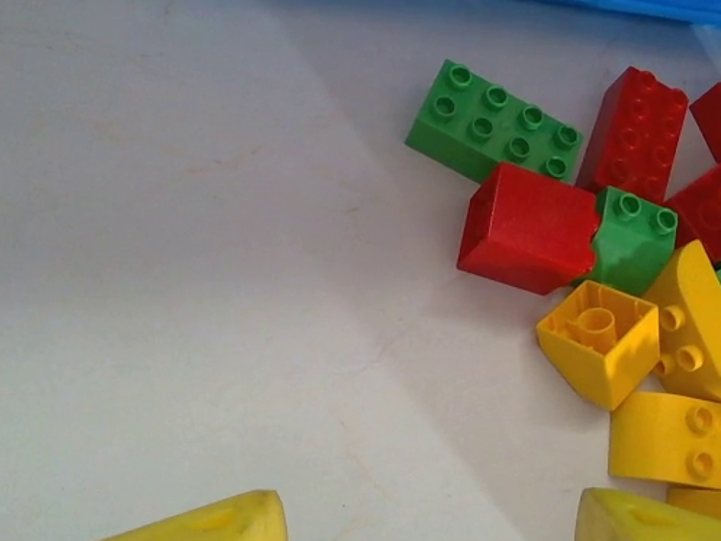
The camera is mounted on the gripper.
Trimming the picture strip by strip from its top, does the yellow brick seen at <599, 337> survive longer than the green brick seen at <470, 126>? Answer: Yes.
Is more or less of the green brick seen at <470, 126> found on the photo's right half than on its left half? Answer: More.
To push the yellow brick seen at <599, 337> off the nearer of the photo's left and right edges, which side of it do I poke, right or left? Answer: Left.
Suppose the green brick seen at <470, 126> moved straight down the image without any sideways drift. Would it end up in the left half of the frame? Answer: No.
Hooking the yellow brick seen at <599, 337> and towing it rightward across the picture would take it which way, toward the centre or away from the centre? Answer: Away from the centre.
